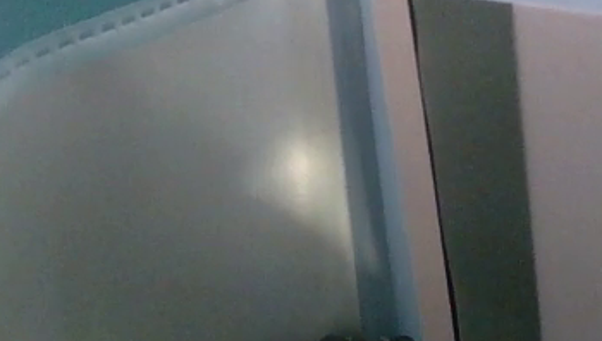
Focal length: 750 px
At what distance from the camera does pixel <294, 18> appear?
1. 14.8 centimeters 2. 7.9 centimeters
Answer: 2.
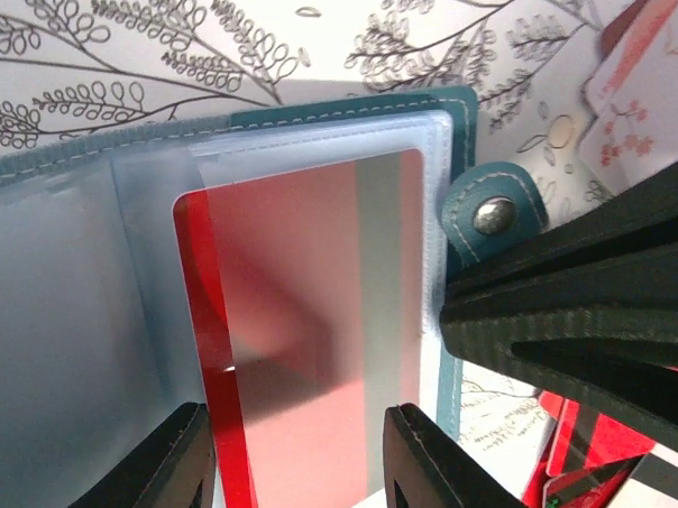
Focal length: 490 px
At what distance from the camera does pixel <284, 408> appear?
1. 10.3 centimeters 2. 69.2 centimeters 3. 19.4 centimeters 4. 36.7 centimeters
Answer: 1.
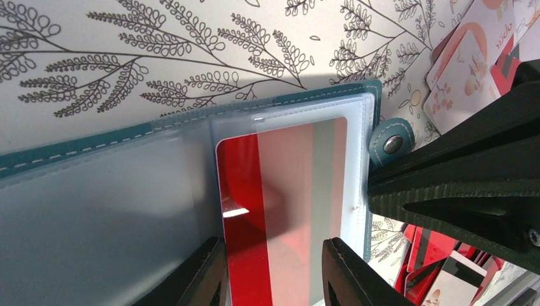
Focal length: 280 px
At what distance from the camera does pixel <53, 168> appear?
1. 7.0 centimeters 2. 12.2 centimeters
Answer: 1.
